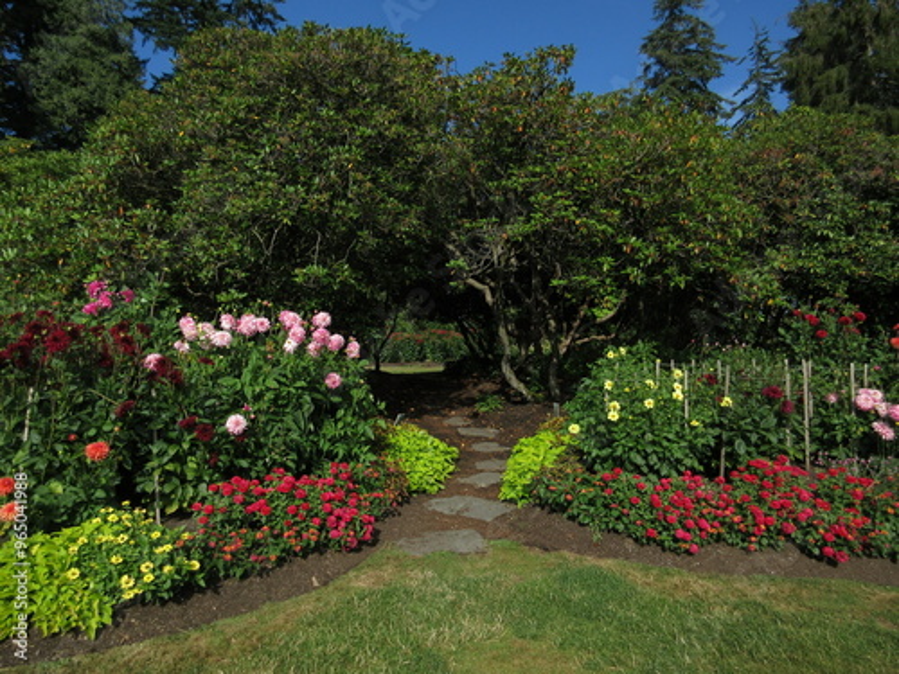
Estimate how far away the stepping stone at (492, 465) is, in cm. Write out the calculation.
Edges: (474, 464), (505, 465)
Physical span ≈ 36.8 cm
Span in pixels = √((505 − 474)² + (465 − 464)²) = 31 px
Focal length ≈ 520 px
Distance = focal length × physical span ÷ span in pixels = 520 × 36.8 ÷ 31 = 617.3 cm
